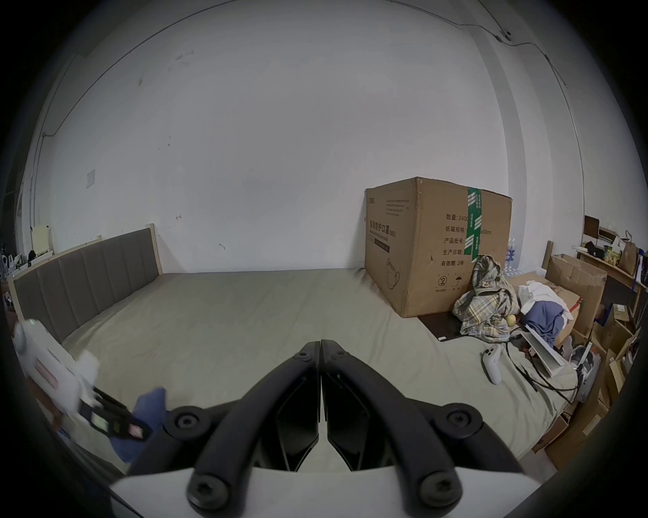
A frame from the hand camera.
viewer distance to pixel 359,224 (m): 1.158
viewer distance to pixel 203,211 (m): 1.062
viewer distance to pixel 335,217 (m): 1.137
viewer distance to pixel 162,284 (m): 0.923
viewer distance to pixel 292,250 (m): 1.172
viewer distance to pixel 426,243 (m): 0.579
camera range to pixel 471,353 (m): 0.419
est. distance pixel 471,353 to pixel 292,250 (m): 1.046
